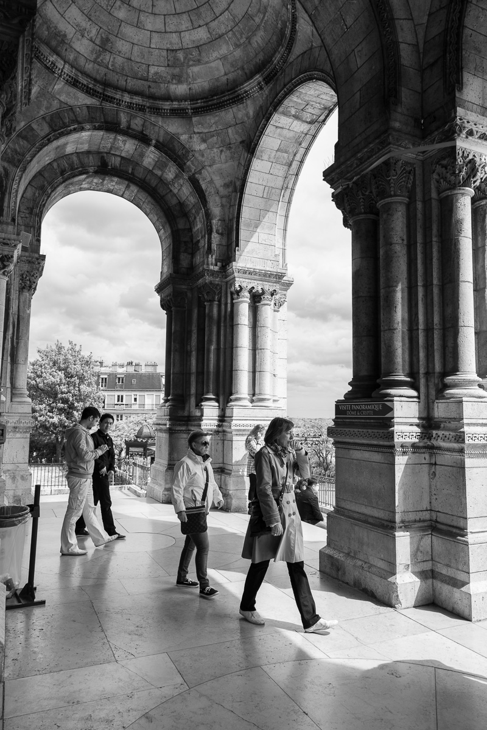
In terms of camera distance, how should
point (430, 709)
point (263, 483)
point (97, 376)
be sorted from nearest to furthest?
1. point (430, 709)
2. point (263, 483)
3. point (97, 376)

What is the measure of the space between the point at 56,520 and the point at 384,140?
8.09 meters

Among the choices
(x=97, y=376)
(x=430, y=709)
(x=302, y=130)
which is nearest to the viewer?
(x=430, y=709)

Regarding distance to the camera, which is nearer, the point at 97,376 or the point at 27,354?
the point at 27,354

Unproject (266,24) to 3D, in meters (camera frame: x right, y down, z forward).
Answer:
(0.44, -6.38, 9.85)

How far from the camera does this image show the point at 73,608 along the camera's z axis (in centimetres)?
505

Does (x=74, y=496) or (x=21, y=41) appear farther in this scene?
(x=74, y=496)

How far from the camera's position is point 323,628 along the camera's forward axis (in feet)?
14.9

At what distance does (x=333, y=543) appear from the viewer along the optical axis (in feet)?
21.0

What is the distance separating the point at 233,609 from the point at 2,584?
2.22 meters

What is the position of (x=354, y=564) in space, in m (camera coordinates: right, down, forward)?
(1.23, 2.22, 5.83)

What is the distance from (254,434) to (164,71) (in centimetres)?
789

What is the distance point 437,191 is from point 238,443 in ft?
21.8

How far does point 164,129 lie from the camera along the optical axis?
11.6 metres

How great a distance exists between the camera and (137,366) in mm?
79250

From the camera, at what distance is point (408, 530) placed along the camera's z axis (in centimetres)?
548

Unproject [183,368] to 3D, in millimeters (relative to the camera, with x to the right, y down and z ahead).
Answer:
(-1465, 97, 12844)

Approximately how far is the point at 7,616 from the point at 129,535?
363 cm

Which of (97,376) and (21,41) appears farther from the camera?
(97,376)

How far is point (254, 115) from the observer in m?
11.3

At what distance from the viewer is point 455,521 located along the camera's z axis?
5.36 m

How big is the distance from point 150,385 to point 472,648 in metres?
73.6

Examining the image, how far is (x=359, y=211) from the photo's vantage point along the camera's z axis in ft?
21.5
